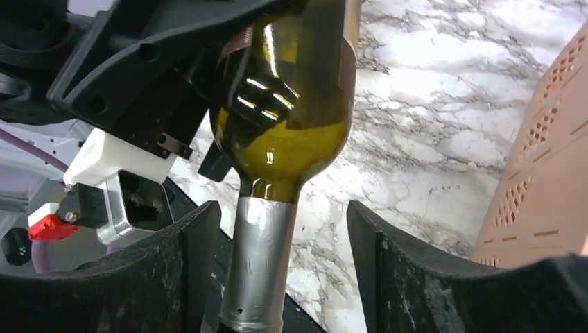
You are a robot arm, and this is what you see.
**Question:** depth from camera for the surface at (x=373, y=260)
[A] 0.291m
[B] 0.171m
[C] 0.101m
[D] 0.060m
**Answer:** C

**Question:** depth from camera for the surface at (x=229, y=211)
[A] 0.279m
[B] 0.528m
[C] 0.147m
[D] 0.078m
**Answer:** B

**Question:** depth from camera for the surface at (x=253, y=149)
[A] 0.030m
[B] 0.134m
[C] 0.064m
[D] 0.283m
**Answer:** B

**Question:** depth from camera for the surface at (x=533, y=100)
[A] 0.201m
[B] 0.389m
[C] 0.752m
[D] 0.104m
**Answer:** B

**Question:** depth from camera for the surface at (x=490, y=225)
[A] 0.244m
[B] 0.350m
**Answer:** B

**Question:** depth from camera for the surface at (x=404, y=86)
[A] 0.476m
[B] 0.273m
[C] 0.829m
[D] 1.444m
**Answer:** A

